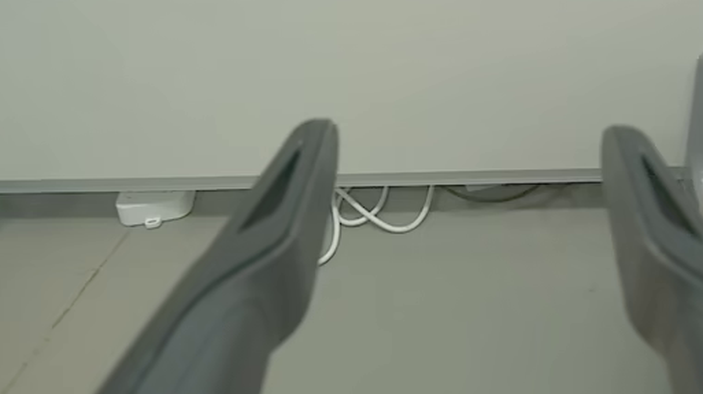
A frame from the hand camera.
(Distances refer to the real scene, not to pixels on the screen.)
The segment joining the point at (465, 63) and the point at (30, 335) has a length of 57.5 cm.
The segment joining the point at (140, 193) and the point at (133, 112) has a length of 14.8 cm.
The segment joining the point at (239, 144) and the point at (392, 62) has a length of 22.9 cm.
In the depth comparison of the point at (30, 335) and the point at (465, 63), the closer one is the point at (465, 63).
The depth at the point at (140, 193) is 96.4 cm.
Of the point at (239, 144) and the point at (392, 62), the more distant from the viewpoint is the point at (239, 144).
The point at (122, 244) is at a depth of 94.7 cm.
By my estimate, the point at (133, 112) is 85.2 cm from the camera.
